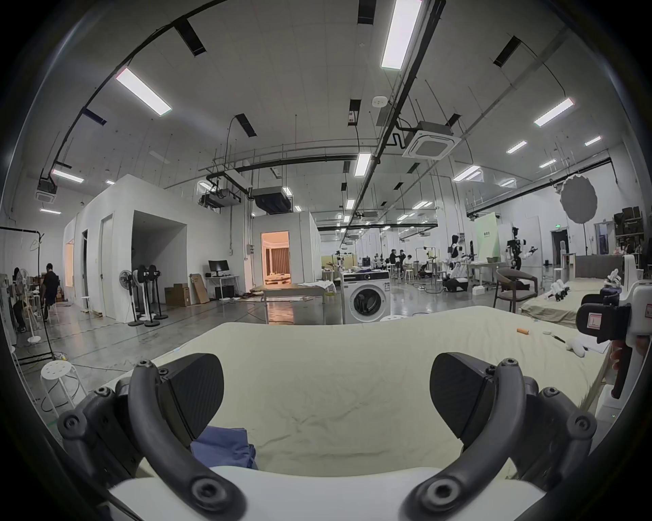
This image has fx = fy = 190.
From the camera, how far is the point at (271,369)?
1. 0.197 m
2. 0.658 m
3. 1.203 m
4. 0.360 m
2.
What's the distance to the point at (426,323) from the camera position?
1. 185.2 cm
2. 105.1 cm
2.
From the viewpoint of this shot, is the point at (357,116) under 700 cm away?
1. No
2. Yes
2.
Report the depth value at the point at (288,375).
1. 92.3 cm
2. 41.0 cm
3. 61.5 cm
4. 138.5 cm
3.
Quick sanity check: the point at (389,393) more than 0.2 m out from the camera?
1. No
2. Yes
2.
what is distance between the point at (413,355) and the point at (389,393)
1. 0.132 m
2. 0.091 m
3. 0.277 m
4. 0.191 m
3.
